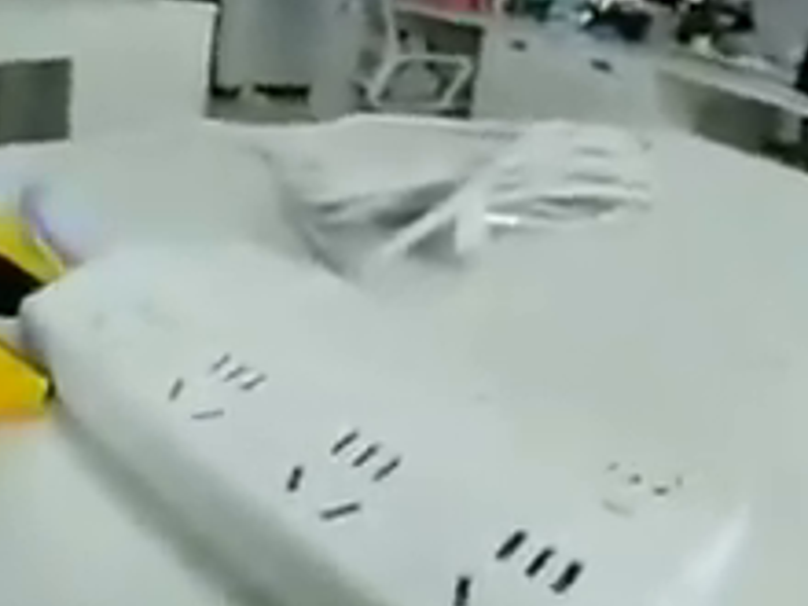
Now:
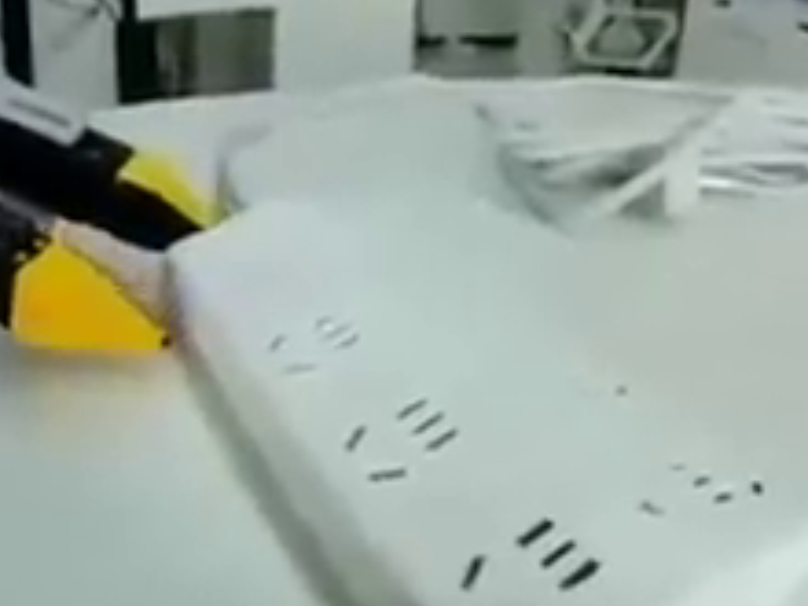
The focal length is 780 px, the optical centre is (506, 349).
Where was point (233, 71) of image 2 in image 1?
[28, 123]
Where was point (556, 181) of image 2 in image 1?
[343, 223]
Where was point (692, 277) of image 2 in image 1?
[486, 316]
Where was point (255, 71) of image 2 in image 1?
[50, 123]
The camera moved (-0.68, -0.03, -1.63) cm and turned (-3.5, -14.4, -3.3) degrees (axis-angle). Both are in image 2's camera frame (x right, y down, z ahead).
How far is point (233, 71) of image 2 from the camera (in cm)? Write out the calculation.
Match in image 1: (28, 123)
Lens distortion: too large to triangulate
Depth by eye ~ 173.5 cm
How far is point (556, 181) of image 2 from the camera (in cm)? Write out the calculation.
Match in image 1: (343, 223)
Lens distortion: small
Corrected for the turn = (343, 223) rotated by (3.5, 14.4, 3.3) degrees = (549, 173)
Parallax in y = 173 - 181 = -8 px, too small to triangulate
Depth by eye ~ 37.6 cm
